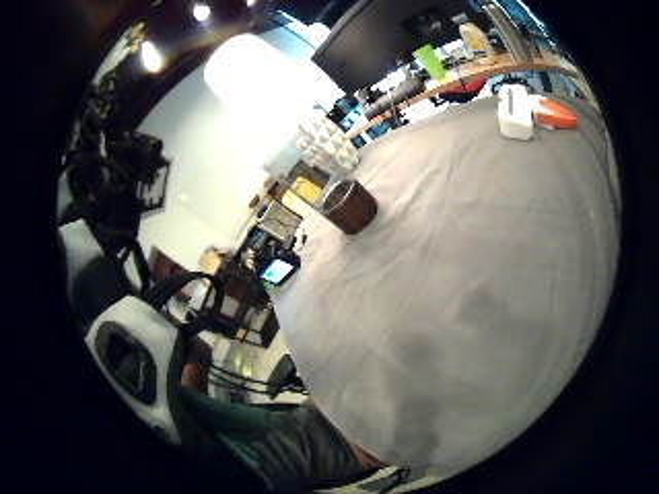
- Distance of the spot at (384, 264) from the lens? [inches]
= 10
- At what distance from the camera does the spot at (396, 155) appear? [inches]
= 17
- Tell me how far into the scene the spot at (427, 355) sits, measured from the camera. [inches]
= 5
